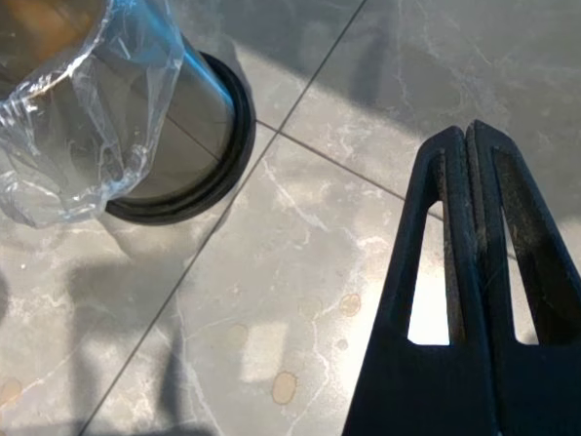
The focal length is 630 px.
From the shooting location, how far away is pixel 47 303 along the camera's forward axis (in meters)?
0.805

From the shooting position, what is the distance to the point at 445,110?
0.720m

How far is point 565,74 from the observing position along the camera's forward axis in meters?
0.692

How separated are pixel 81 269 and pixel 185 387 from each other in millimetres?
193

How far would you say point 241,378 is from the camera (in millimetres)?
718

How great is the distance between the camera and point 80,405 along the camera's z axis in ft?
2.507

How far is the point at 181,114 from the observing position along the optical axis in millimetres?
661

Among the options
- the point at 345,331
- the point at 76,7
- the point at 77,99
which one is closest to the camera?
the point at 77,99

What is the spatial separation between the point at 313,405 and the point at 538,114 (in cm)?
41.2

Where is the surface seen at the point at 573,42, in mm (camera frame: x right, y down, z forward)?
(341, -212, 697)

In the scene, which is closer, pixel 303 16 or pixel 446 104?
pixel 446 104

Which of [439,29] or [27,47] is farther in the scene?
[439,29]

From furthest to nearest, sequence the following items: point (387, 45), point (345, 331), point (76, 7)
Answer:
point (387, 45)
point (345, 331)
point (76, 7)

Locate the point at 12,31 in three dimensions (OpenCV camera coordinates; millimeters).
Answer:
(-255, -176, 636)

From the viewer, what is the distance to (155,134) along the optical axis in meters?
0.595

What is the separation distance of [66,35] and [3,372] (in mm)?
394

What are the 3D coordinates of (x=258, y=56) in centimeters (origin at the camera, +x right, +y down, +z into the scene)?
(-3.8, -20.6, 80.9)

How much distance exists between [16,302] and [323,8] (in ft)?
1.677

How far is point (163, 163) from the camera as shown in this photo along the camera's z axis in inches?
27.32

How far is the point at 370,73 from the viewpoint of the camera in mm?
761

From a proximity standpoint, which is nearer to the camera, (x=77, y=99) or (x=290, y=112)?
(x=77, y=99)

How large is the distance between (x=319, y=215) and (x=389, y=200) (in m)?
0.084

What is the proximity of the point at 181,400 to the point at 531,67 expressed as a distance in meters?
0.551
